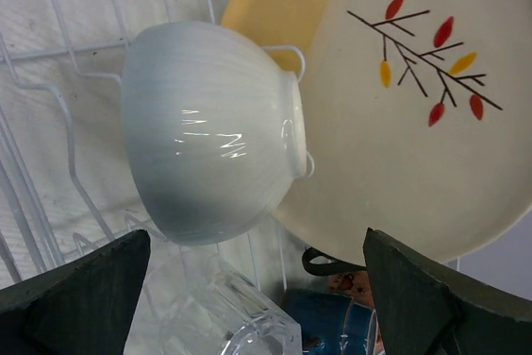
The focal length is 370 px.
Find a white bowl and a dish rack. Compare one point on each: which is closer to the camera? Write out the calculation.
White bowl: pixel (213, 125), depth ≈ 14.7 cm
Dish rack: pixel (50, 185), depth ≈ 21.9 cm
Depths: 14.7 < 21.9
Answer: white bowl
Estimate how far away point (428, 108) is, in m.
0.189
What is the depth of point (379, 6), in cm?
18.2
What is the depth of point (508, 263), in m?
0.472
